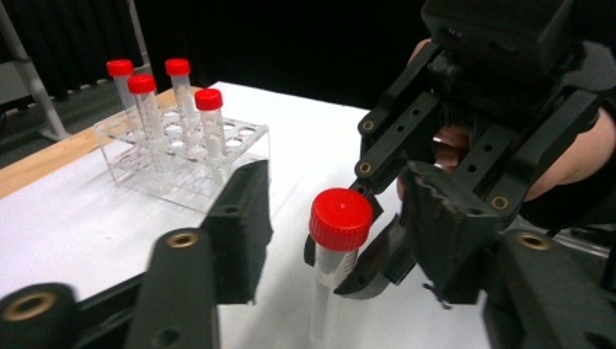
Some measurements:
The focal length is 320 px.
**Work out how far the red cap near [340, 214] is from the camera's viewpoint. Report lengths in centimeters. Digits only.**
10.6

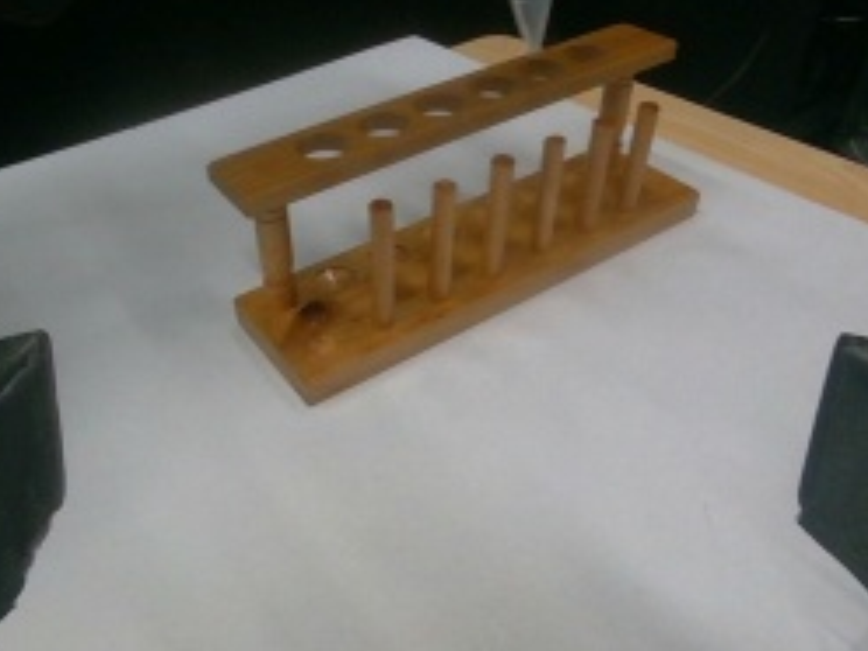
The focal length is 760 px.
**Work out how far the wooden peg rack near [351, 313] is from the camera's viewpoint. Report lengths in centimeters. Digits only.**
33.5

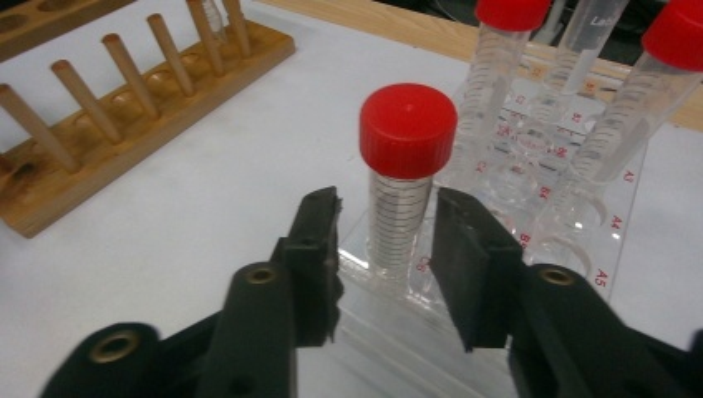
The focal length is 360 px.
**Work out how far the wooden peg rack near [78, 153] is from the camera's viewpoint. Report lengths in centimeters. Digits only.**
23.5

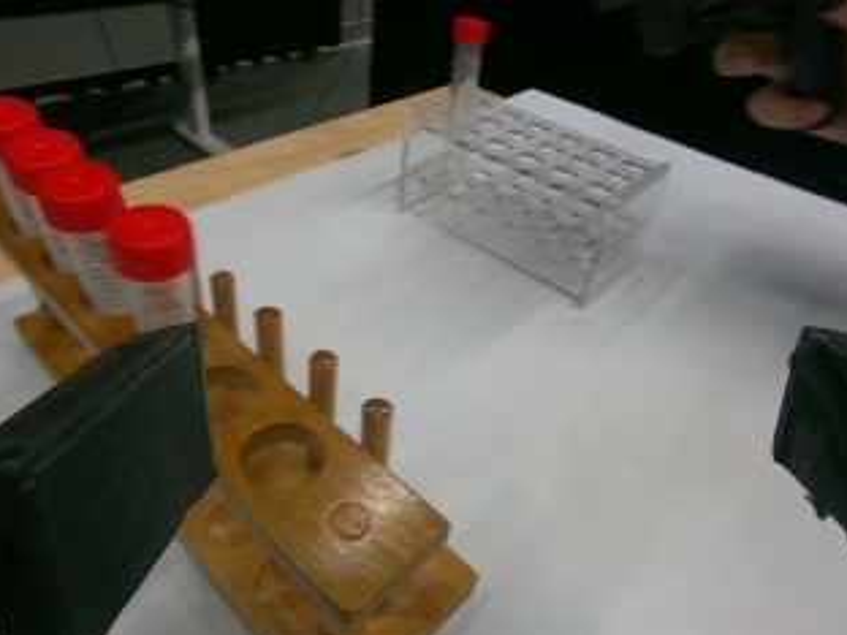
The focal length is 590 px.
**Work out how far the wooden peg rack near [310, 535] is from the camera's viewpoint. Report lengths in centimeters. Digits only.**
14.1

